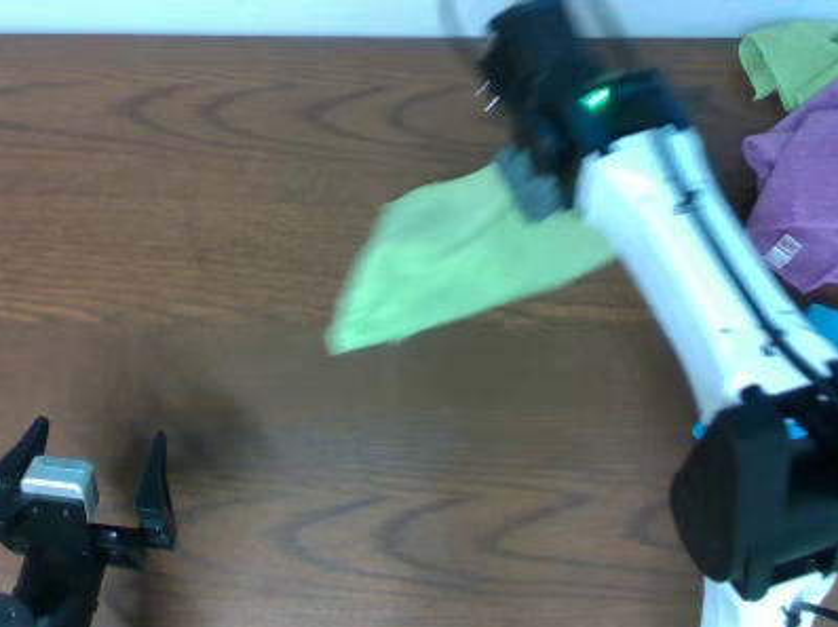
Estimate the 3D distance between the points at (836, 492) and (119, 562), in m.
0.487
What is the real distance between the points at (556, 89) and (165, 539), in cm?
41.9
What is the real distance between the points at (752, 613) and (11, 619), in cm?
43.8
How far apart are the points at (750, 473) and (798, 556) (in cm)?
8.5
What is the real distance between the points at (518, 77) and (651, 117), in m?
0.121
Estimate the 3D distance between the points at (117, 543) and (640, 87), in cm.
45.7
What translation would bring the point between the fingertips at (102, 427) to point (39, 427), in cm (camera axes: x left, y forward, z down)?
4.6, -1.0, 0.0
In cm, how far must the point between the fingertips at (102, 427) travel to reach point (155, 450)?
5.3
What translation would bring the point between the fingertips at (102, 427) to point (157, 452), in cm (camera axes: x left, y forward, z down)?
-4.7, -2.2, 1.8
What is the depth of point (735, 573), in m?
0.511
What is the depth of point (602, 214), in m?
0.579
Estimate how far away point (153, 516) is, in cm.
69.1
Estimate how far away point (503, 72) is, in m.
0.662
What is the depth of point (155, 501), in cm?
69.3
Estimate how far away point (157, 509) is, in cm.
68.8
